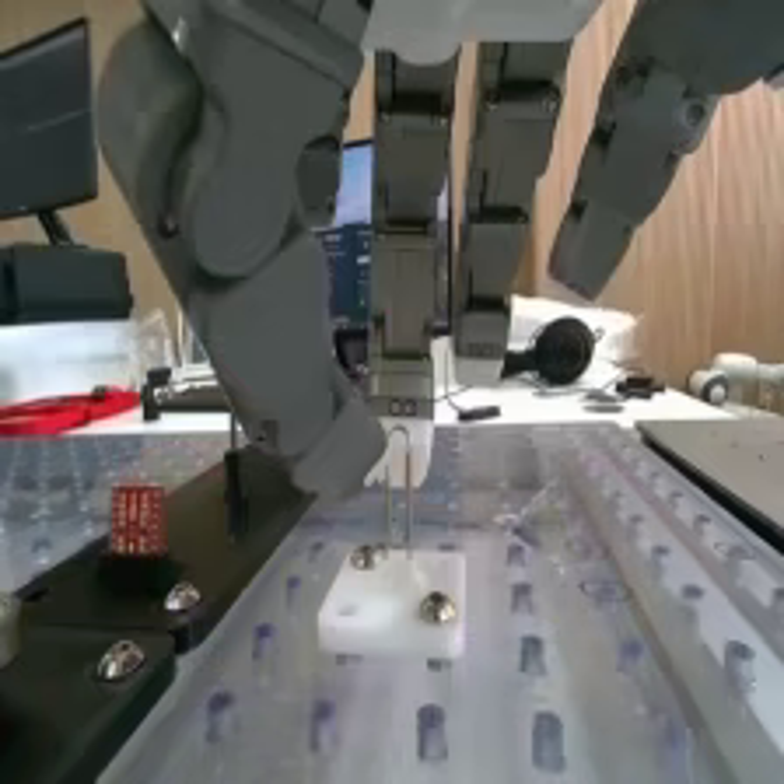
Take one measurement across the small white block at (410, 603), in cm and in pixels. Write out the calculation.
True size ≈ 3.9 cm
Endpoints: (324, 599), (464, 606)
Apparent size = √((464 − 324)² + (606 − 599)²) = 140 px
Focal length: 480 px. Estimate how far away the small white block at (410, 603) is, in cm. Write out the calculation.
Distance from the camera = focal length × true size ÷ apparent size = 480 × 3.9 ÷ 140 = 13.4 cm
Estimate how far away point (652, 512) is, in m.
0.20
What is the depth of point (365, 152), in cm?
100.8
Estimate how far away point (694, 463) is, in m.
0.26
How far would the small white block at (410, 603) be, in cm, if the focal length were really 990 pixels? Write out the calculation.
Distance from the camera = focal length × true size ÷ apparent size = 990 × 3.9 ÷ 140 = 27.6 cm
